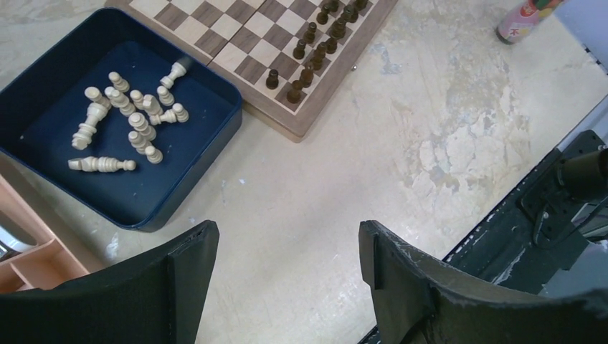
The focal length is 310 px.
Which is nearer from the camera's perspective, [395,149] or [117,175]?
[117,175]

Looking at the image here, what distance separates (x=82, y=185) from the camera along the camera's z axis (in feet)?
1.093

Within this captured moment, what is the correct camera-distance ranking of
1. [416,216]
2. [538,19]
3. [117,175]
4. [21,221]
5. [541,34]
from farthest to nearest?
[541,34] → [538,19] → [416,216] → [117,175] → [21,221]

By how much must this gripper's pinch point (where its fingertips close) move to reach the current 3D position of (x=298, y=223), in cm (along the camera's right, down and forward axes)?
(-0.4, 3.3, 22.3)

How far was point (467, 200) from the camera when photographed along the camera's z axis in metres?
0.424

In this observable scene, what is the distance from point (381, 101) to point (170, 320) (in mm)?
399

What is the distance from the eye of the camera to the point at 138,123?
31.7cm

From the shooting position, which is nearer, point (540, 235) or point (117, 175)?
point (117, 175)

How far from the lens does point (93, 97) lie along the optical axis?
0.328 meters

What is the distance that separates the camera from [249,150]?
1.250 ft

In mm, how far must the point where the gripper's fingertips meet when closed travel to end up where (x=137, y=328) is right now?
81

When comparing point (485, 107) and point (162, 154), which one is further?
point (485, 107)

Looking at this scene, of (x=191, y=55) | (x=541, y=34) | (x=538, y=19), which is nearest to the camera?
(x=191, y=55)

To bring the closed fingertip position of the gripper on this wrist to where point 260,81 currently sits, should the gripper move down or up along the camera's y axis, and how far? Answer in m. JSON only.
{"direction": "up", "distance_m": 0.140}

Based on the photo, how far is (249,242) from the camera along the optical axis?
1.165 ft

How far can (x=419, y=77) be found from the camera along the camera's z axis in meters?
0.458

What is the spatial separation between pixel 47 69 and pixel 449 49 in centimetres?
52.7

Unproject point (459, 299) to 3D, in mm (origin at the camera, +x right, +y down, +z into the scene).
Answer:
(29, 24, 59)

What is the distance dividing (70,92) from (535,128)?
64.5 centimetres

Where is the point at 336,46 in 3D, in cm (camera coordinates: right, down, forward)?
(3.7, -16.8, 40.3)

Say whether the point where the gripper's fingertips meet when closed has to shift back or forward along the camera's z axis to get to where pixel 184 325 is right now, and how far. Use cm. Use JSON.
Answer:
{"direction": "back", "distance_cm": 4.3}

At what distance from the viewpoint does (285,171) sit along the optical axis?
0.383 m

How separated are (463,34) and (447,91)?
11.6 centimetres

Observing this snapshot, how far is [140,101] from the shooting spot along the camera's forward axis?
350mm

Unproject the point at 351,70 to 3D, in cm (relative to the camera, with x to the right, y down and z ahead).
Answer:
(6.1, -14.8, 43.7)

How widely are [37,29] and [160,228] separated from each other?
286 millimetres

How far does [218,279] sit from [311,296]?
107 mm
